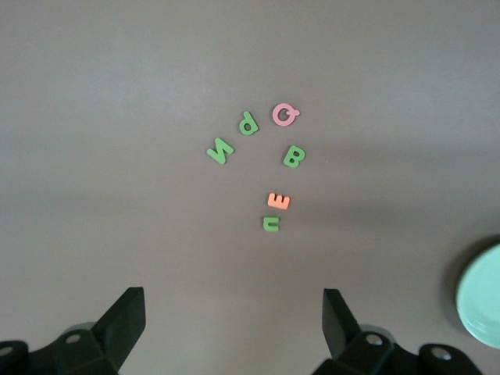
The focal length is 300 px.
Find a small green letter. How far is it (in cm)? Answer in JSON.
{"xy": [295, 154], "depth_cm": 46.1}
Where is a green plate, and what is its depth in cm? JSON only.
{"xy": [478, 289], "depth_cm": 50.0}
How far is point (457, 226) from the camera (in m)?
0.480
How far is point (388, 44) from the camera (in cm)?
42.1
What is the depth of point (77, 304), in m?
0.542
